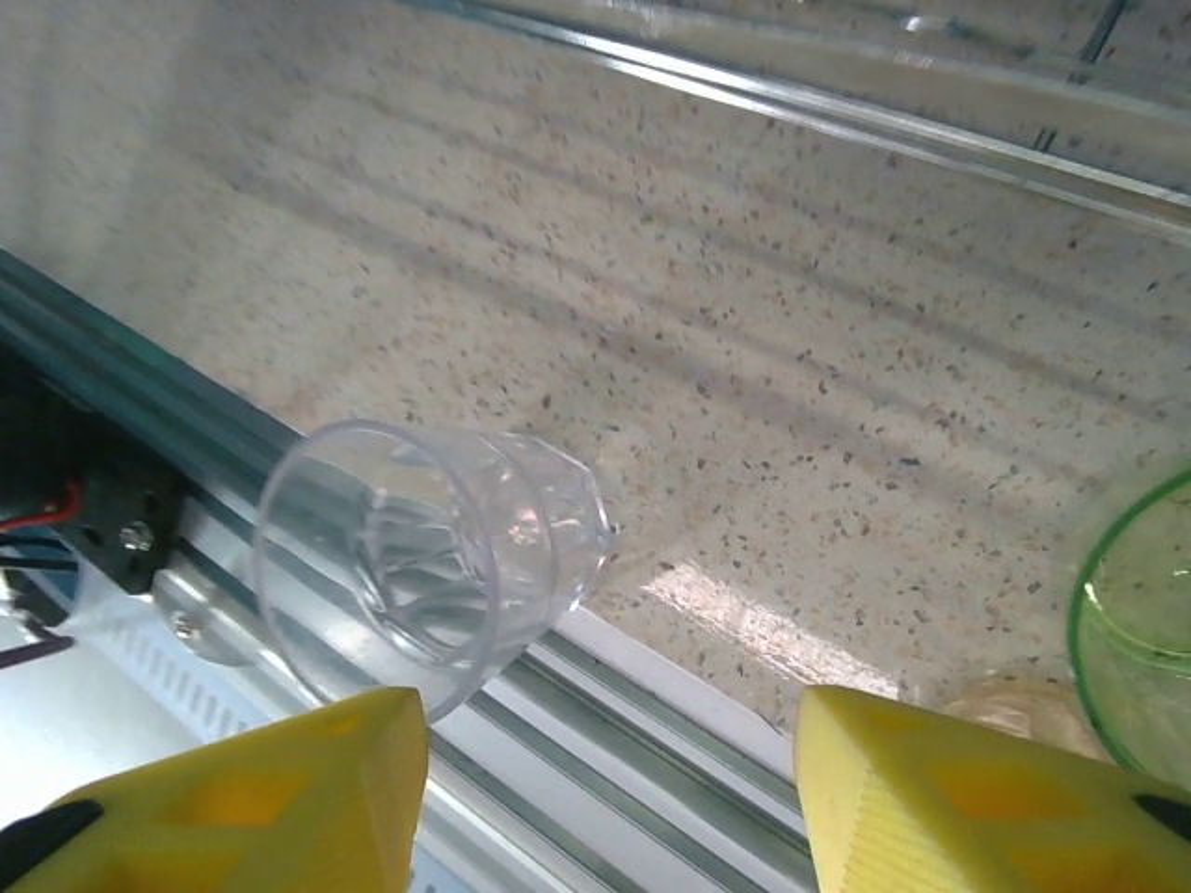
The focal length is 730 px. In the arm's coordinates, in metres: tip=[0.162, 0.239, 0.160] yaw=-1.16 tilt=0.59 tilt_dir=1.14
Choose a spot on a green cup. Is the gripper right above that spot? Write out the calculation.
Green cup: pixel (1145, 635)
Where the gripper would land: (803, 546)
Offset right in the image ≈ 0.091 m
Offset up in the image ≈ -0.020 m
Image right, in the arm's axes = (cos(yaw), sin(yaw)) = (cos(-1.16), sin(-1.16)) = (0.399, -0.917)
Image up, in the arm's axes = (-sin(yaw), cos(yaw)) = (0.917, 0.399)
Move = offset right * image right + offset up * image up = 0.091 * (0.399, -0.917) + (-0.020) * (0.917, 0.399) = (0.018, -0.091) m
Target = tip + move = (0.162, 0.239) + (0.018, -0.091) = (0.180, 0.148) m
Distance to move = sqrt(0.018^2 + (-0.091)^2) = 0.093 m
Lined up (within 0.02 m)? 0.093 >= 0.02, so no
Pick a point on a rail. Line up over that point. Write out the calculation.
Rail: pixel (131, 373)
Where the gripper would land: (803, 546)
Offset right in the image ≈ -0.332 m
Offset up in the image ≈ 0.071 m
Image right, in the arm's axes = (cos(yaw), sin(yaw)) = (cos(-1.16), sin(-1.16)) = (0.399, -0.917)
Image up, in the arm's axes = (-sin(yaw), cos(yaw)) = (0.917, 0.399)
Move = offset right * image right + offset up * image up = -0.332 * (0.399, -0.917) + 0.071 * (0.917, 0.399) = (-0.067, 0.333) m
Target = tip + move = (0.162, 0.239) + (-0.067, 0.333) = (0.095, 0.572) m
Distance to move = sqrt((-0.067)^2 + 0.333^2) = 0.340 m
Lined up before moving (within 0.02 m)? 0.340 >= 0.02, so no
